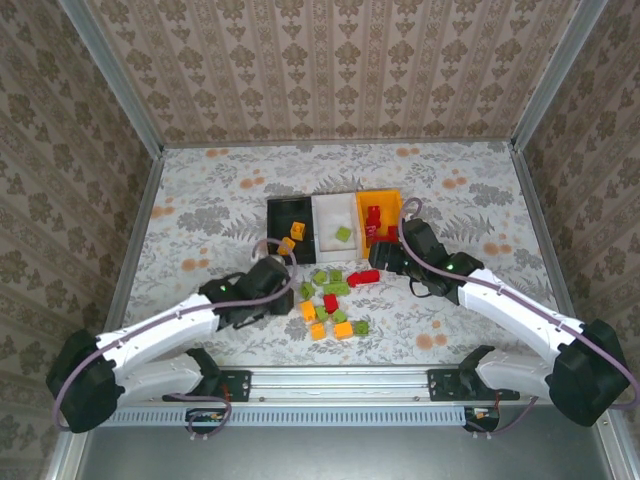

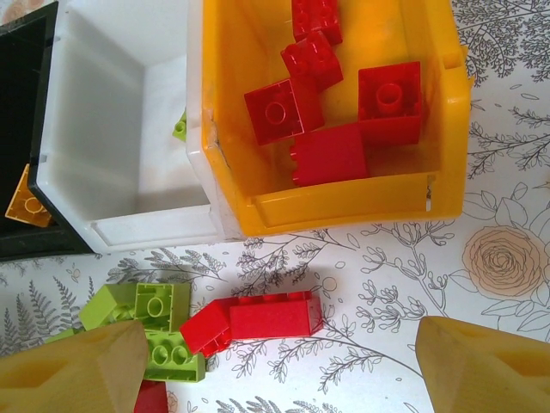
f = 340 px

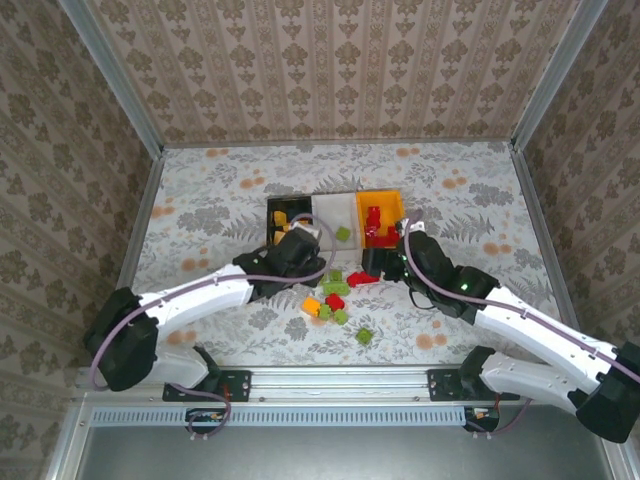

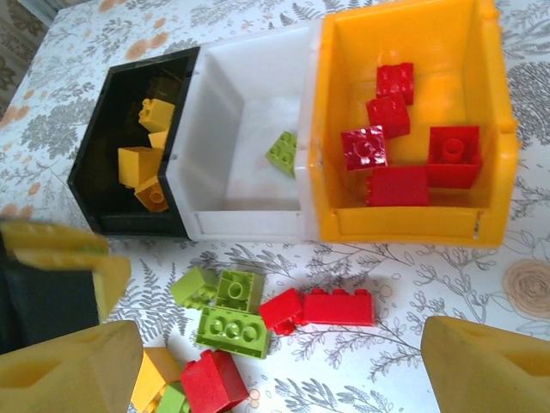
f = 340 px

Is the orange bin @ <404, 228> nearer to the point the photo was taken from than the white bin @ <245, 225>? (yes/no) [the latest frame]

Yes.

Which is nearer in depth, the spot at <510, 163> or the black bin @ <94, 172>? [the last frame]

It looks like the spot at <510, 163> is nearer.

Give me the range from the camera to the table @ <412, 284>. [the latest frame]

Close to 0.250 m.

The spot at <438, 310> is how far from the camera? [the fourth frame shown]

Maybe 0.237 m.

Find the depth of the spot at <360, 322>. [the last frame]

Its depth is about 0.224 m.

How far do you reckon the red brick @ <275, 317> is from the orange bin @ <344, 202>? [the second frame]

Around 0.074 m, point to point.

